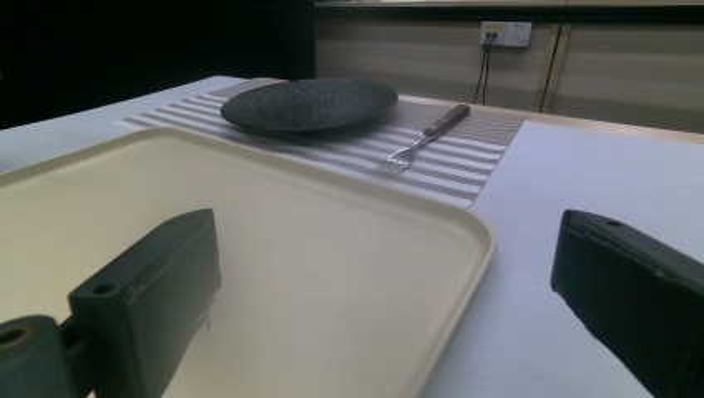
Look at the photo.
Q1. How far does the point at (523, 267) lie from the point of view of this shot? [m]
A1. 0.200 m

Q2. In this picture, how far from the camera is the point at (122, 146)? [m]
A2. 0.374 m

Q3. So how far away from us is the point at (90, 259) in this picture? [m]
A3. 0.221 m

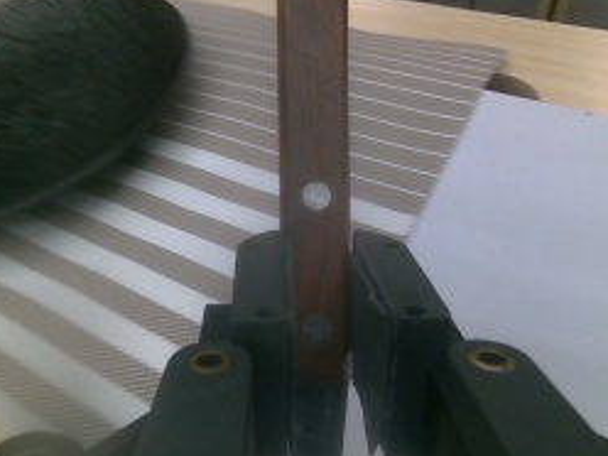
Q4. How far does the point at (148, 376) lie from the point of view of this shot? [m]
A4. 0.182 m

Q5. In this picture, how far from the camera is the point at (489, 229)? [m]
A5. 0.209 m

Q6. So how far away from us is the point at (449, 182) in this picture? [m]
A6. 0.227 m

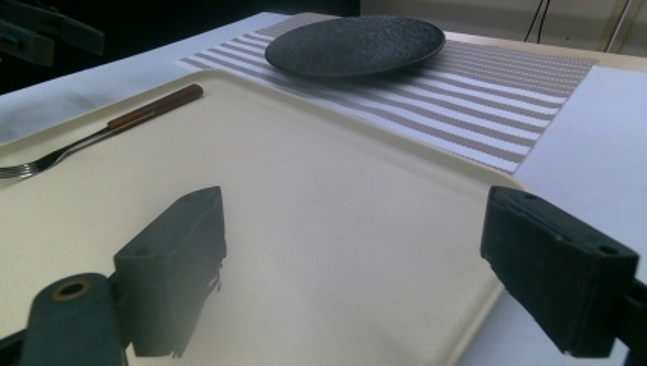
Q7. How far does the point at (80, 92) lie from the point of view of this shot? [m]
A7. 0.414 m

Q8. In this picture, how far from the camera is the point at (548, 263)? [m]
A8. 0.067 m

Q9. So how far away from us is the point at (251, 345) in this picture? [m]
A9. 0.146 m

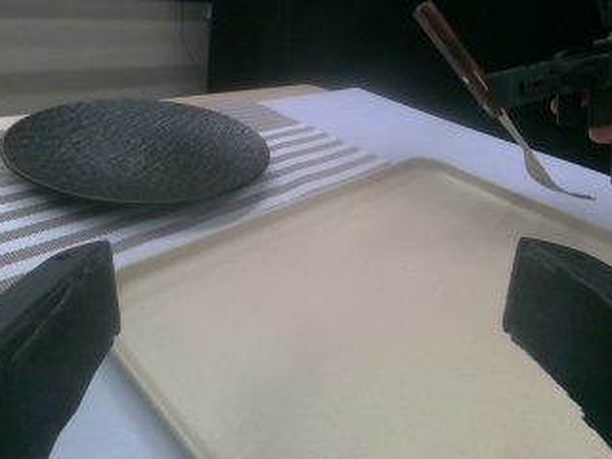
Q10. How far does the point at (50, 301) lie from the point of view of this shot? [m]
A10. 0.063 m

Q11. In this picture, how far from the camera is the point at (213, 226)? [m]
A11. 0.291 m

Q12. So how far away from us is the point at (318, 360) in this picture? [m]
A12. 0.208 m

